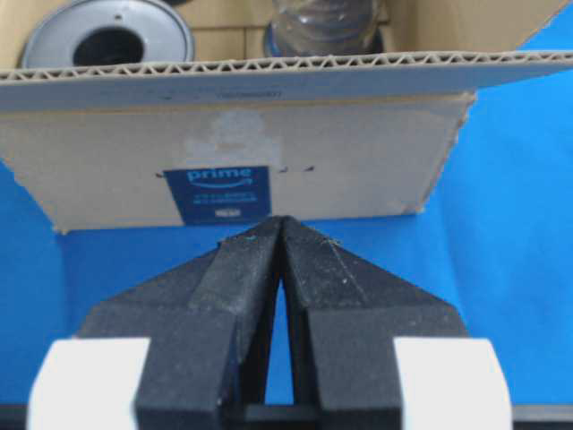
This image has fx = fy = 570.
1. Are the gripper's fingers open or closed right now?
Closed, or nearly so
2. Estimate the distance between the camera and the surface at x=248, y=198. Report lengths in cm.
27.7 centimetres
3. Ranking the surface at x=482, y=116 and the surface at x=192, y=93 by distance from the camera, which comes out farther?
The surface at x=482, y=116
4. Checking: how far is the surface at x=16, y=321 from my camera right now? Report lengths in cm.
27.4 centimetres
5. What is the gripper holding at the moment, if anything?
Nothing that I can see
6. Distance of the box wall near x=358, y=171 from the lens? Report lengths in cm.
26.1 centimetres
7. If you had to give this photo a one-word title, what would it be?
Unboxing
